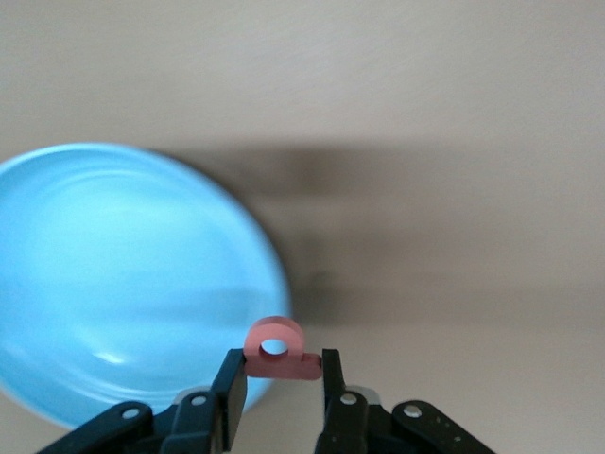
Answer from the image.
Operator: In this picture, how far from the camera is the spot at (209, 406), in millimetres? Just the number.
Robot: 113
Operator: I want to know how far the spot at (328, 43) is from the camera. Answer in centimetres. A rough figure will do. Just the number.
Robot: 19
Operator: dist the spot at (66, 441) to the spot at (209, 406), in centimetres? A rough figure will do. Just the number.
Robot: 4
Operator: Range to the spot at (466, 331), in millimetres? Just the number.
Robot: 244
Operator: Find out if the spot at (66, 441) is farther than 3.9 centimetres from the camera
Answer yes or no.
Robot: yes
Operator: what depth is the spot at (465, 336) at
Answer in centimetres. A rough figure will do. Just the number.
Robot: 24
